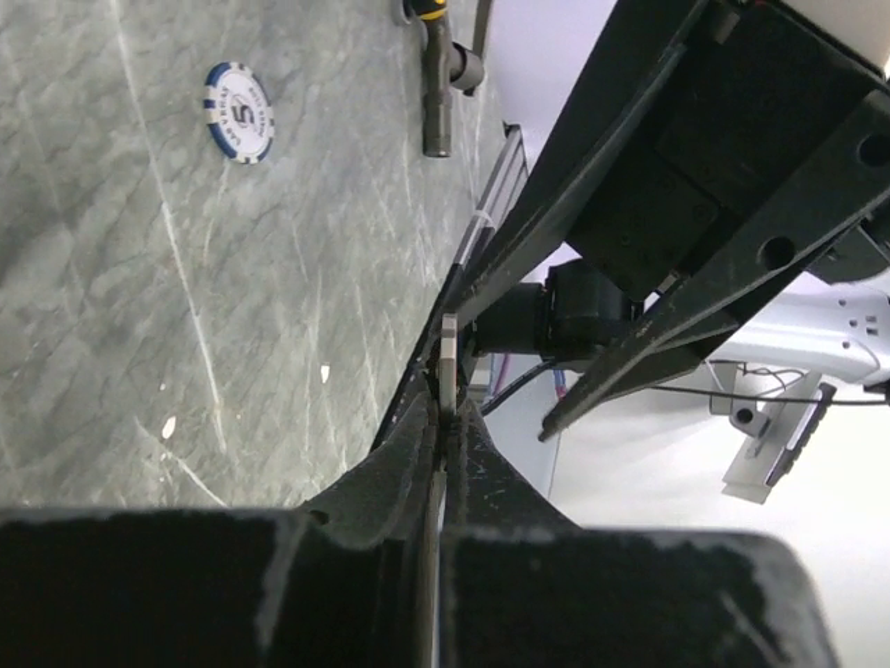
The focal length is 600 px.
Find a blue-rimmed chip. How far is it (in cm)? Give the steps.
Pixel: (237, 105)
Opposite edges: (229, 63), (249, 162)
Size in pixels = √((249 − 229)² + (162 − 63)²) = 101 px
Physical size ≈ 3.9 cm
Distance from the camera = focal length × physical size / size in pixels = 600 × 3.9 / 101 = 23.2 cm
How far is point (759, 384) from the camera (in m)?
0.881
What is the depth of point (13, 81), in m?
0.162
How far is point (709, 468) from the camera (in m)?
1.263
